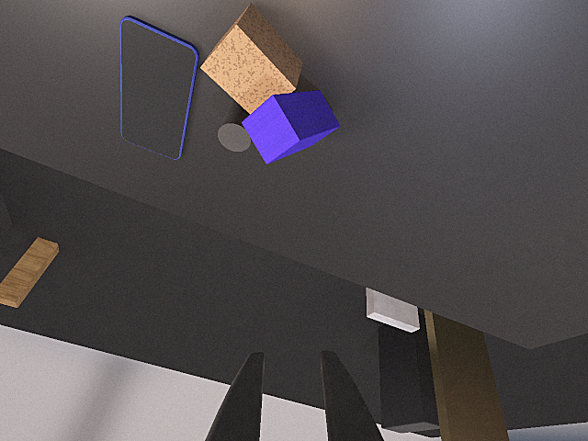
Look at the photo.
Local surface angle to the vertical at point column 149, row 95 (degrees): 90°
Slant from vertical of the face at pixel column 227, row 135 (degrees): 90°
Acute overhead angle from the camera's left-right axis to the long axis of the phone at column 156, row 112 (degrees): 68°
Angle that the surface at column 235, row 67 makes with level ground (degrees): 0°
